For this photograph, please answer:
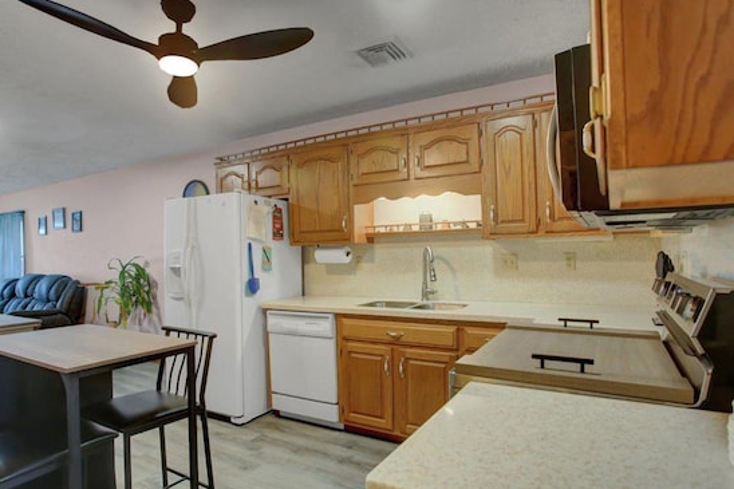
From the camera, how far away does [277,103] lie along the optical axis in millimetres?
3256

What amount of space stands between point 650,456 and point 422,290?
96.6 inches

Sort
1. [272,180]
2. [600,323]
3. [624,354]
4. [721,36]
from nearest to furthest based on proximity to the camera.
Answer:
1. [721,36]
2. [624,354]
3. [600,323]
4. [272,180]

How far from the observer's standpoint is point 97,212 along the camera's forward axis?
5756mm

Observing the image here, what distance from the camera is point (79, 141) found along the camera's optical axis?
13.5 ft

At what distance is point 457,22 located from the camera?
2173 millimetres

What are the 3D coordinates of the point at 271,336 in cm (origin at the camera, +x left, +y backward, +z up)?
(75, -324, -73)

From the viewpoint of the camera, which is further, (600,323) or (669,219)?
(600,323)

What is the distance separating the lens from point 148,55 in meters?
2.44

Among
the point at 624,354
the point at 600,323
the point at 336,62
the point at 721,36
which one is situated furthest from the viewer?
the point at 336,62

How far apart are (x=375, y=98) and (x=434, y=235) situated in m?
1.14

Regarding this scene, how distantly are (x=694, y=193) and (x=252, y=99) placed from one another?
9.74 feet

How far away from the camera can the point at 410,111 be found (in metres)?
3.31

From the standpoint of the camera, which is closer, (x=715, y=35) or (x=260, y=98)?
(x=715, y=35)

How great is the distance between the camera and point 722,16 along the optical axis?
0.47 metres

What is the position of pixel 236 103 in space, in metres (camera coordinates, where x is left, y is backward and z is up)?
(1.00, -3.22, 1.08)

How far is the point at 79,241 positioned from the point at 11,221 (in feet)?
6.92

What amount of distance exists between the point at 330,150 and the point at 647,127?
9.67 feet

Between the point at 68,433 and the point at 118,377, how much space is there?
3.53m

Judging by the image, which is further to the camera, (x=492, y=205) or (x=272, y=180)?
(x=272, y=180)

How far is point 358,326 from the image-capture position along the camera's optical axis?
2851 millimetres

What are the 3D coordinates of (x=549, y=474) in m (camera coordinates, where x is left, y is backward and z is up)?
(-0.29, -0.65, -0.37)

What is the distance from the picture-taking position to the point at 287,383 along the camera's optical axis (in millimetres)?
3153
